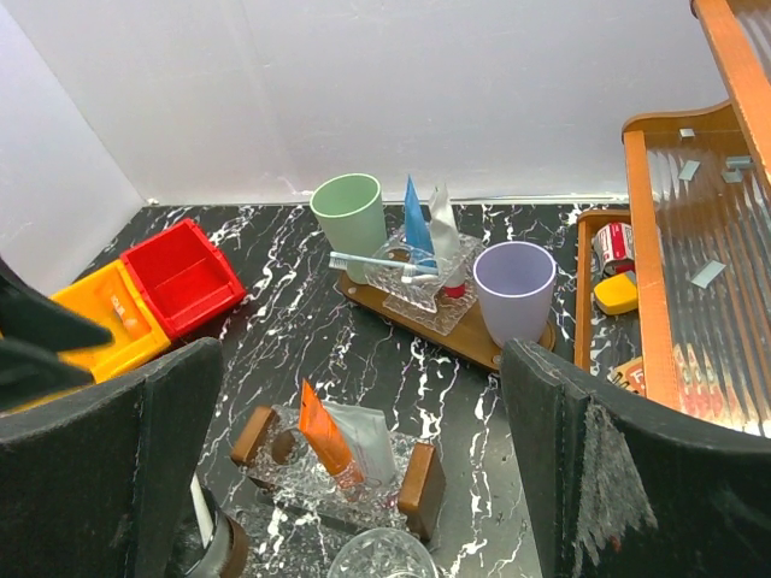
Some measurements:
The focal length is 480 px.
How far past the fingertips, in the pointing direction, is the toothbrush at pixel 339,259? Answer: That'd be 26.9 centimetres.
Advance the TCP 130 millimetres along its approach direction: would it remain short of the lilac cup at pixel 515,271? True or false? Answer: True.
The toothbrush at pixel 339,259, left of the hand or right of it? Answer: That's left.
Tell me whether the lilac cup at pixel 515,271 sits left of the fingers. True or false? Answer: False.
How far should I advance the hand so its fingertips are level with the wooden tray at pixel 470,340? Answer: Estimated 22.1 centimetres.
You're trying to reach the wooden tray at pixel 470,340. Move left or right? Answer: Right for the wooden tray at pixel 470,340.
